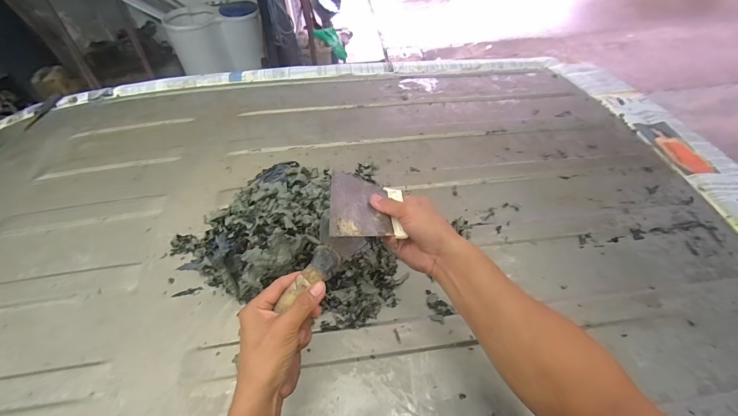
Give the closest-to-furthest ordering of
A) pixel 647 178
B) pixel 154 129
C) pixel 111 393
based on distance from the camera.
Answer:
pixel 111 393 → pixel 647 178 → pixel 154 129

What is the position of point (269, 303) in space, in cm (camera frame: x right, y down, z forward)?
(-10.9, 10.5, 35.8)

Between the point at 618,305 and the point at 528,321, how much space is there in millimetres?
294

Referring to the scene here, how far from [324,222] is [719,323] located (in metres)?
0.625

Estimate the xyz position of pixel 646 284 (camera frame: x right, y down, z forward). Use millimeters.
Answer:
(454, 125, 534)

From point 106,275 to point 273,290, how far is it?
358 millimetres

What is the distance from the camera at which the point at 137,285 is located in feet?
1.704

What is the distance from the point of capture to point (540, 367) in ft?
1.057

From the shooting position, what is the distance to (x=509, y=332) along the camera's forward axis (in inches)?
13.42

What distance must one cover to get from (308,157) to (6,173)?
0.662 m

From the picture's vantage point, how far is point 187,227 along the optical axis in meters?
0.585

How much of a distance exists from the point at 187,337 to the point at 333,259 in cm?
27.3

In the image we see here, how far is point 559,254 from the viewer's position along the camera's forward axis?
22.04 inches

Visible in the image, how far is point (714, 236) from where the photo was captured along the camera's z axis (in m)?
0.603

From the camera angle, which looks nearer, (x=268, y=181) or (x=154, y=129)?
(x=268, y=181)

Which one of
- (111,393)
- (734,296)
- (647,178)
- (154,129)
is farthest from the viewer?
(154,129)

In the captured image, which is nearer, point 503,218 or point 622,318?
point 622,318

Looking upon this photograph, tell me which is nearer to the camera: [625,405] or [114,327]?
[625,405]

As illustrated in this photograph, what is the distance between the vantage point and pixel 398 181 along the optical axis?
661mm

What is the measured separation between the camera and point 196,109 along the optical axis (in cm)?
83.6

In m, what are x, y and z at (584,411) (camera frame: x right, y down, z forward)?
(0.194, 0.184, 0.295)

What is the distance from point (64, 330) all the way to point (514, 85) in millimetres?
1110

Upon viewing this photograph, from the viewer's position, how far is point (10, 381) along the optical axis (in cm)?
43.2
